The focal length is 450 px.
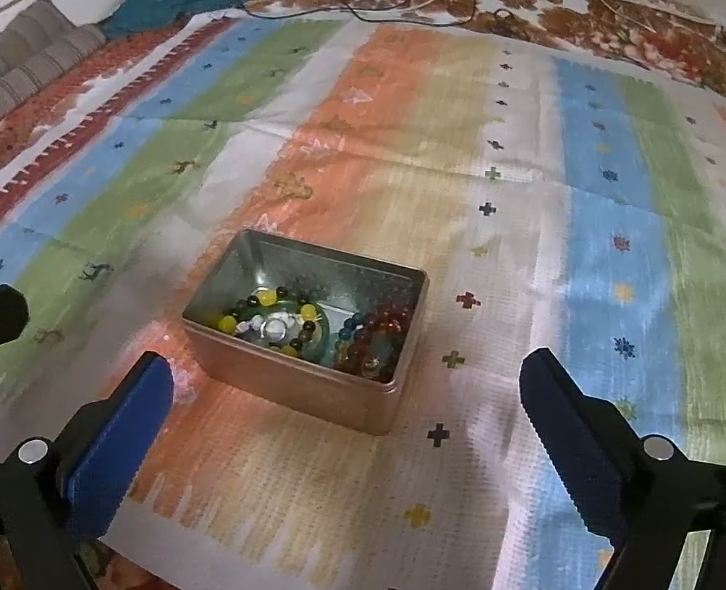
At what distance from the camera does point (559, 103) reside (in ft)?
1.76

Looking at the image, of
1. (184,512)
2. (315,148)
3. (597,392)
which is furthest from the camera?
(315,148)

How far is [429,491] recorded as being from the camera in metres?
0.25

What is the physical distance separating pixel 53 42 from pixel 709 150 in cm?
121.6

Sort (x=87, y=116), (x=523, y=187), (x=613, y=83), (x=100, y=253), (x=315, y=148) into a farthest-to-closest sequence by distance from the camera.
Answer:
1. (x=613, y=83)
2. (x=87, y=116)
3. (x=315, y=148)
4. (x=523, y=187)
5. (x=100, y=253)

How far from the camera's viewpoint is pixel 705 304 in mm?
335

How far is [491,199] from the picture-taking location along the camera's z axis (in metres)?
0.42

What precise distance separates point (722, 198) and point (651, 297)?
0.795 ft

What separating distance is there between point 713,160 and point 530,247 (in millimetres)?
391

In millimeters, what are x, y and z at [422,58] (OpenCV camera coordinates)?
(94, -361, 611)

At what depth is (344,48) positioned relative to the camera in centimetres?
63.3

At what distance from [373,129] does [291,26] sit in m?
0.39

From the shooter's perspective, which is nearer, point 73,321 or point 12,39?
point 73,321

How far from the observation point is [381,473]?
0.26m

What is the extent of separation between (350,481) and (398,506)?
1.33 inches

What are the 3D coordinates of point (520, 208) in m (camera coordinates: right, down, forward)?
(0.153, -0.081, 0.409)

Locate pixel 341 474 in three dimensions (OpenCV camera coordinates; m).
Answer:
(-0.013, 0.113, 0.263)

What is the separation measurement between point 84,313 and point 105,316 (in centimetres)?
2.5

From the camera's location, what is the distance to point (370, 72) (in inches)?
22.90

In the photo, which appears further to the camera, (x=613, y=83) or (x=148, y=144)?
(x=613, y=83)

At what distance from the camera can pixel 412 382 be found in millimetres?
303

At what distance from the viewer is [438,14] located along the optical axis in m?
0.73

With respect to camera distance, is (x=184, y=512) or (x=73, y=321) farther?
(x=73, y=321)
